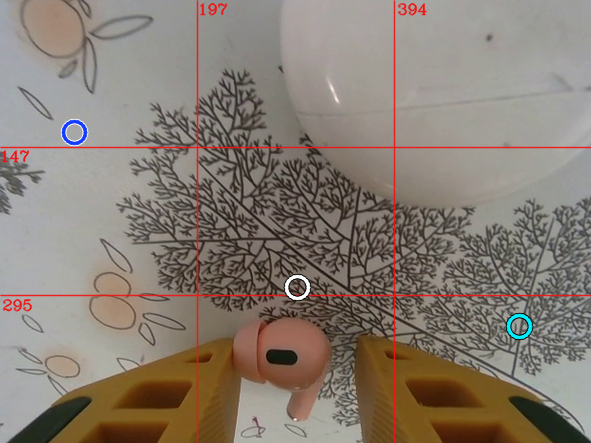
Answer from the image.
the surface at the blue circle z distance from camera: 7.0 cm
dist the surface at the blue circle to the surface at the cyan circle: 10.6 cm
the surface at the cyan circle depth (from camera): 9.0 cm
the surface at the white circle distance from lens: 8.5 cm
